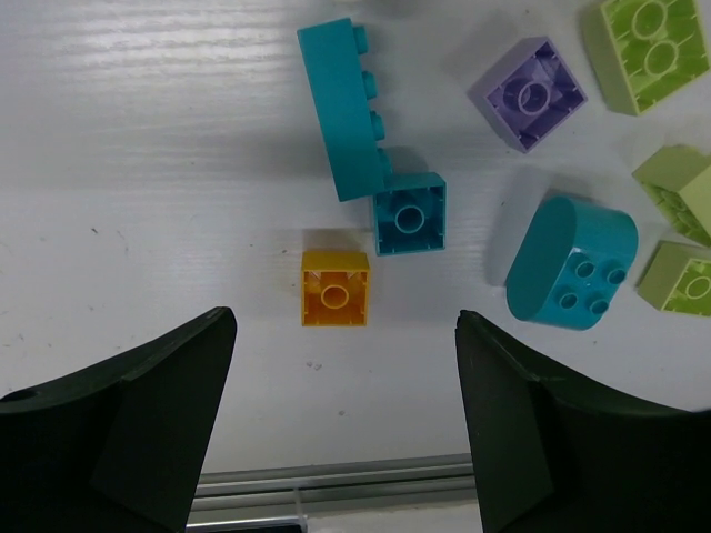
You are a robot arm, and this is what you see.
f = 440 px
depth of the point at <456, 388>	26.5 cm
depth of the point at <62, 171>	19.1 cm
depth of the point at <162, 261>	21.4 cm
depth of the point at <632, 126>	20.0 cm
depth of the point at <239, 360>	24.4 cm
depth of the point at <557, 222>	19.9 cm
